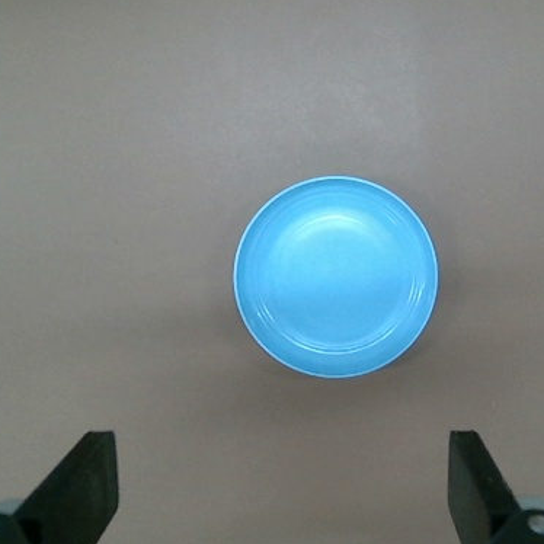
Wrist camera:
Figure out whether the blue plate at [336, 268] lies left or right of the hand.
Right

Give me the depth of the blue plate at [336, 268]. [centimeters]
Approximately 56.4 centimetres

